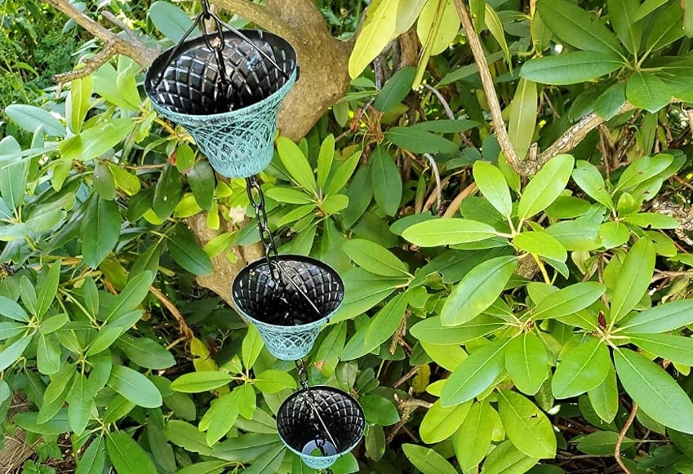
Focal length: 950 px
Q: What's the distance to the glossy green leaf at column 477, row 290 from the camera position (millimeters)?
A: around 851 mm
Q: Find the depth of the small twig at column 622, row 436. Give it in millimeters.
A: around 1069 mm
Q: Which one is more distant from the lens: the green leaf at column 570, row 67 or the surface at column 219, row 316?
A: the surface at column 219, row 316
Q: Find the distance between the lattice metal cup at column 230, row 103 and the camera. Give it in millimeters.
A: around 834 mm
